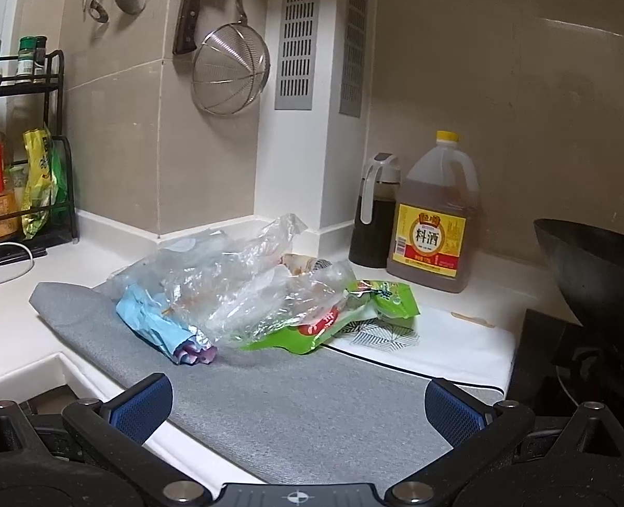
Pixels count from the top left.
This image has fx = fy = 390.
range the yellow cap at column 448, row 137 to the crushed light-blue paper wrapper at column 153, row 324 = 0.506 m
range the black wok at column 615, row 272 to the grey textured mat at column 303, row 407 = 0.273 m
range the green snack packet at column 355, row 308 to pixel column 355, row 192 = 0.386 m
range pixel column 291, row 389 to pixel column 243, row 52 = 0.505 m
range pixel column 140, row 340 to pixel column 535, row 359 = 0.454 m
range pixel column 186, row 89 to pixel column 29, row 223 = 0.415 m
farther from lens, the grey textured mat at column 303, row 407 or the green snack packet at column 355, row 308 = the green snack packet
